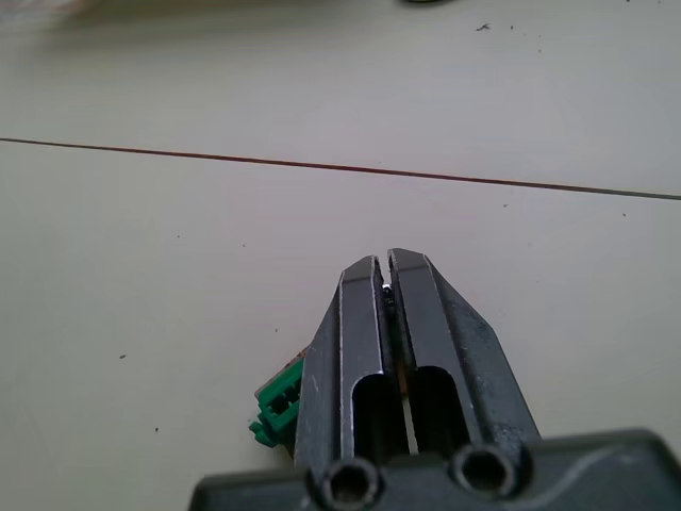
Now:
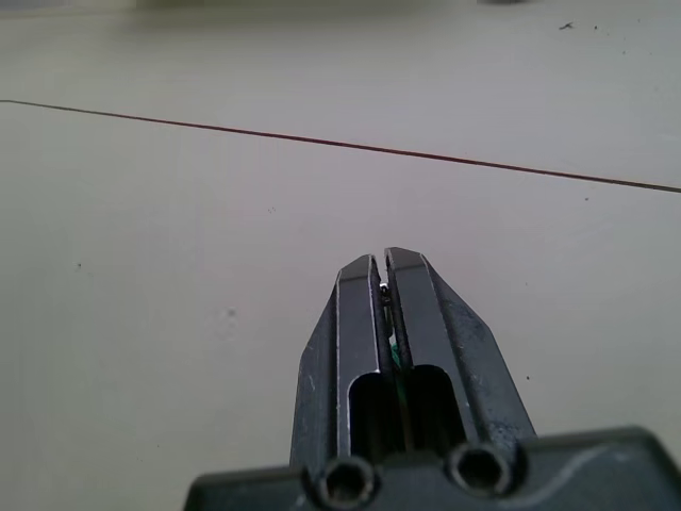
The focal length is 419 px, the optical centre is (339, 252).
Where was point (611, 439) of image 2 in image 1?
on the gripper
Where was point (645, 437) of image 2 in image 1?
on the gripper
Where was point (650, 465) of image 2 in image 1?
on the gripper
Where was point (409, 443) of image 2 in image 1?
on the gripper
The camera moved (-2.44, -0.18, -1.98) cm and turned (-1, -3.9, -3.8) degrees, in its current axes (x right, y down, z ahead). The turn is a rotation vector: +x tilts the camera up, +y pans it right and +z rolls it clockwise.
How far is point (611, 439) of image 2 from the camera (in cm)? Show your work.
In image 1: it moves with the camera, so can't triangulate
Estimated depth: about 4.8 cm
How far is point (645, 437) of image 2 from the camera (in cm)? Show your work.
In image 1: it moves with the camera, so can't triangulate
Estimated depth: about 4.8 cm
